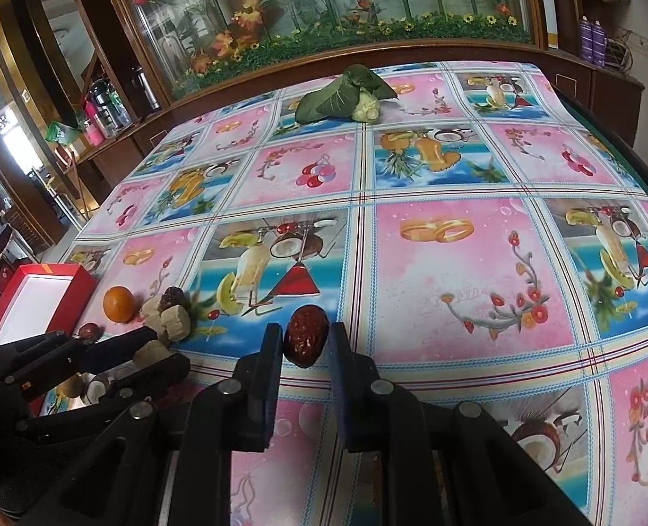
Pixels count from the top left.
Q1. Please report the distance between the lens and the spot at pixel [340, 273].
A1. 0.191 m

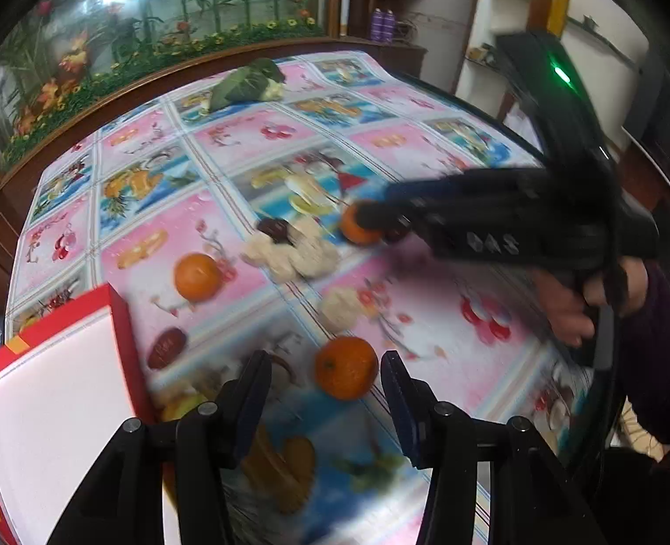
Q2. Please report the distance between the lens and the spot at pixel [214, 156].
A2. 0.264 m

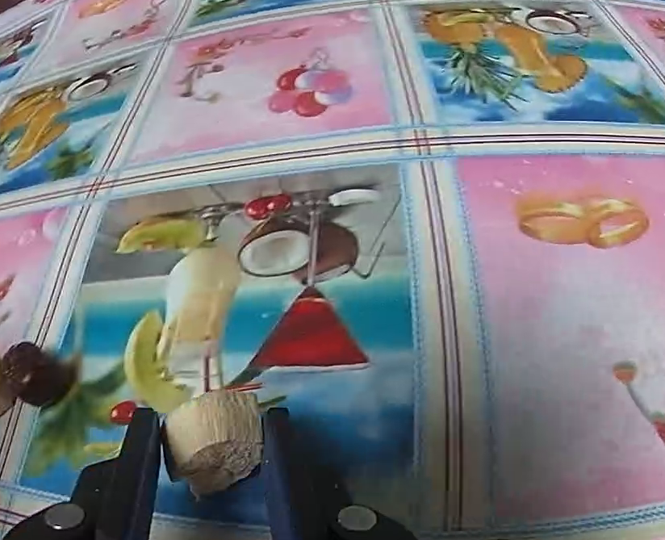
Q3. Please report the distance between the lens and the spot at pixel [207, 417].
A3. 0.111 m

